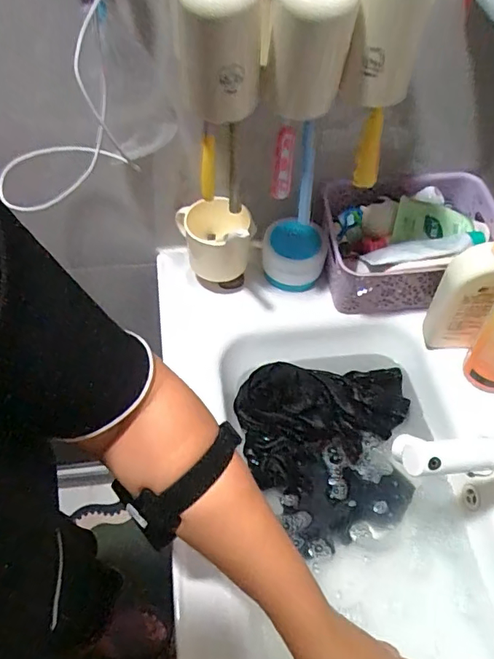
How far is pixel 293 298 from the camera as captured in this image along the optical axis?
70.8 cm

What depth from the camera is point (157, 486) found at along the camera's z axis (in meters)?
0.347

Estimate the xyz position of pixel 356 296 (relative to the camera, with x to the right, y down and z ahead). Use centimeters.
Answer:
(14.8, -4.3, 66.8)

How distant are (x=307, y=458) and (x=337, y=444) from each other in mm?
46

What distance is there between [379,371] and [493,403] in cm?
15.5

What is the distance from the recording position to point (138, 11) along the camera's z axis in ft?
1.666

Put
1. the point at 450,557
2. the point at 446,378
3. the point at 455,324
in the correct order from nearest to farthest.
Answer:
the point at 450,557 < the point at 455,324 < the point at 446,378

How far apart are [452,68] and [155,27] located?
1.129ft

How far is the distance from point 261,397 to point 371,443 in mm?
159

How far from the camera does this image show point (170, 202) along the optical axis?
0.714 m

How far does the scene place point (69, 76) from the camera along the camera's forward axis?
0.527 meters

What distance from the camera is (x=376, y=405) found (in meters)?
0.681

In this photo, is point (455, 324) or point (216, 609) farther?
point (455, 324)

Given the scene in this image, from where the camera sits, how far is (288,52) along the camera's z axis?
550 mm

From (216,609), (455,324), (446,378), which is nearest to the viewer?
(216,609)

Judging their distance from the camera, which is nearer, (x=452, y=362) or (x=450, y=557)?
(x=450, y=557)

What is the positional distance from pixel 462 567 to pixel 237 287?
45.2 cm

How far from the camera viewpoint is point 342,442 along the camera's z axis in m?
0.643

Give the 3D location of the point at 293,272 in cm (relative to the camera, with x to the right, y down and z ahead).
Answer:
(6.6, -7.9, 69.5)

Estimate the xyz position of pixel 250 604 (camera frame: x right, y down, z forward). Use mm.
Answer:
(3, 280, 494)

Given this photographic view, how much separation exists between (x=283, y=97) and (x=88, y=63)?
0.253 metres

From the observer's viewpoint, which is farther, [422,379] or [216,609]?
[422,379]

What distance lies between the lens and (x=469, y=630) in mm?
527
